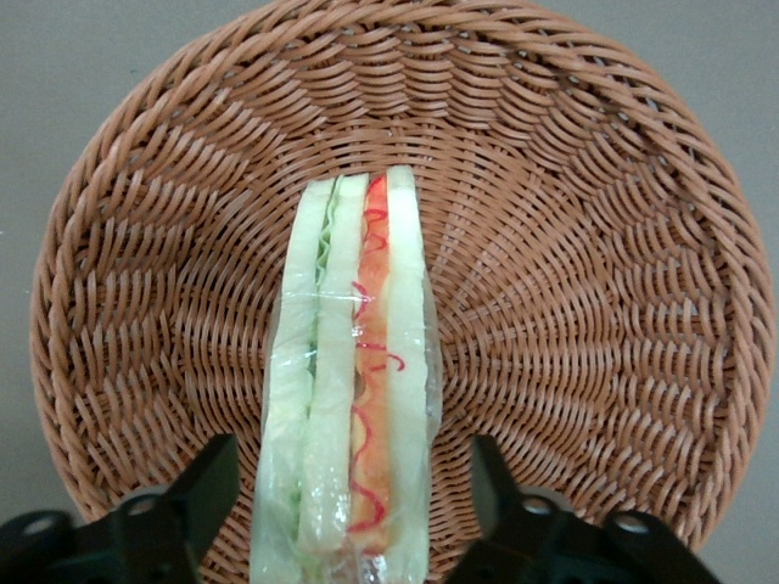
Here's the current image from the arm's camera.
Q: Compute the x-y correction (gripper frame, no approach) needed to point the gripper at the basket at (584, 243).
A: Right: 10.1cm; up: 6.8cm.
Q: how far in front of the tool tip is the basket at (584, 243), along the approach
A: About 6.5cm.
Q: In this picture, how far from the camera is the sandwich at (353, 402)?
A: About 14.0cm.
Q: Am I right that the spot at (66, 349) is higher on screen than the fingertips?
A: Yes.
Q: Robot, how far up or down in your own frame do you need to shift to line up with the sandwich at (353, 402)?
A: Up: 2.5cm.
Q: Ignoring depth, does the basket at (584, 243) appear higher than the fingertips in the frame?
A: Yes.
